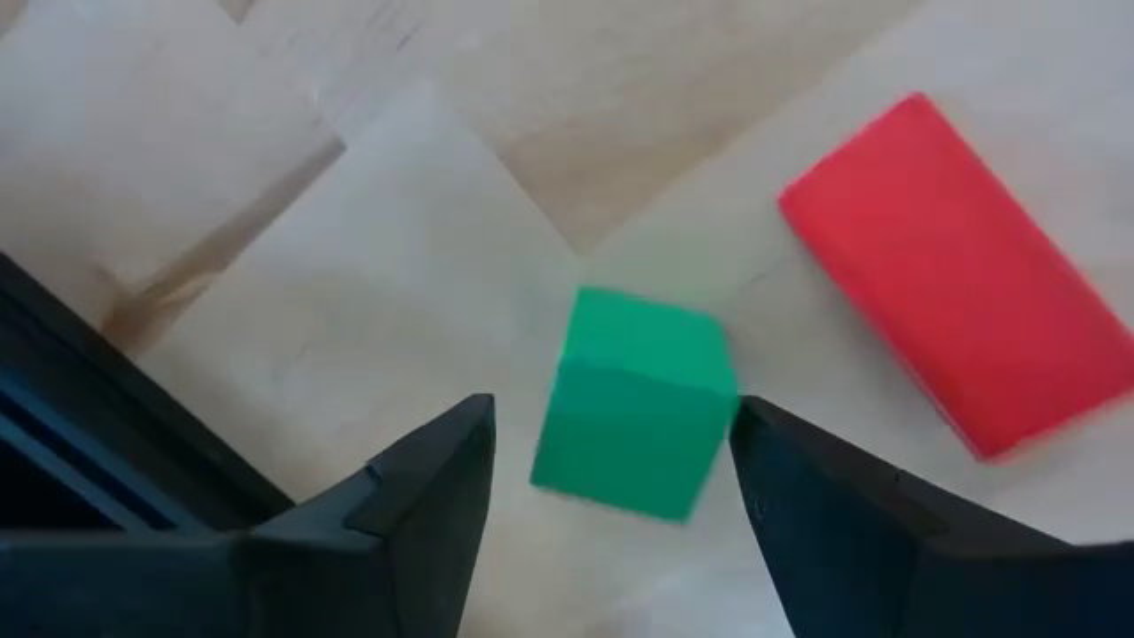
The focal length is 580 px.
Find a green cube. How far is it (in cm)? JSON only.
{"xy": [635, 404], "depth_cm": 9.7}
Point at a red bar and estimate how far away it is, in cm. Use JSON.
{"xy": [957, 275], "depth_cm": 9.7}
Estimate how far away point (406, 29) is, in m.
0.10
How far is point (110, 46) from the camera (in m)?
0.11
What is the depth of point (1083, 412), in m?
0.09
